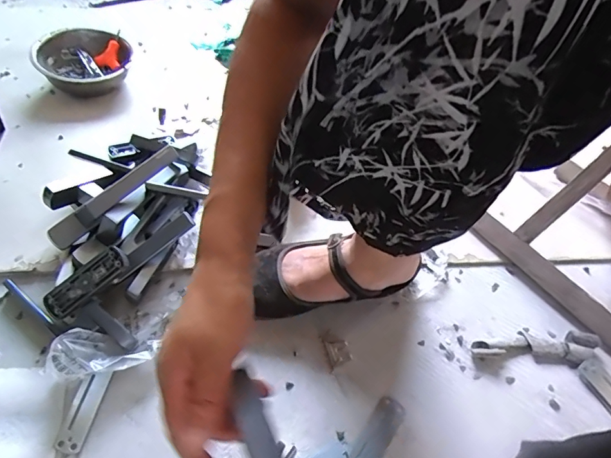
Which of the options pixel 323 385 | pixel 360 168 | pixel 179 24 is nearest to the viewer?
pixel 360 168

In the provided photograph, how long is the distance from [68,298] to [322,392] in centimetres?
29.8

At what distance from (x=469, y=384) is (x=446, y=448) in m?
0.077

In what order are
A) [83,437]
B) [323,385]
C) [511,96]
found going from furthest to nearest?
[323,385] → [83,437] → [511,96]

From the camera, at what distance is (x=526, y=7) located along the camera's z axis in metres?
0.197

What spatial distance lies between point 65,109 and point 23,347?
0.450m

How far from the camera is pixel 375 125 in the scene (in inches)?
11.88

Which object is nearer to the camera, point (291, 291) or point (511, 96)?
point (511, 96)

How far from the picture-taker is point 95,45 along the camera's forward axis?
0.880 metres

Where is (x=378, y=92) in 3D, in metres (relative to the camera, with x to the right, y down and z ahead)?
(0.044, -0.084, 0.275)

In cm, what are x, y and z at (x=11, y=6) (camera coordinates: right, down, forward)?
(-69.0, -52.4, 96.0)

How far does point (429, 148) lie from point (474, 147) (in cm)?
2.7

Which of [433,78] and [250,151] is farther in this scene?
[250,151]

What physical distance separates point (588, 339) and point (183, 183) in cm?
55.7

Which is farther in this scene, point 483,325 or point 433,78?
point 483,325

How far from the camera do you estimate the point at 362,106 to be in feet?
0.954

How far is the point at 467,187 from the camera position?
11.68 inches

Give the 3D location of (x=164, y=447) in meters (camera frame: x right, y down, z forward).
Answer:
(-0.137, 0.213, 0.412)

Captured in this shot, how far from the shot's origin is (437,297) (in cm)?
58.2

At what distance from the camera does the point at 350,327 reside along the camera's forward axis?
53.7 cm

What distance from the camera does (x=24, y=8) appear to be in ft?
3.186

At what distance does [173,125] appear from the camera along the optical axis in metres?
0.762

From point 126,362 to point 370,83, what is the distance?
36.3 cm
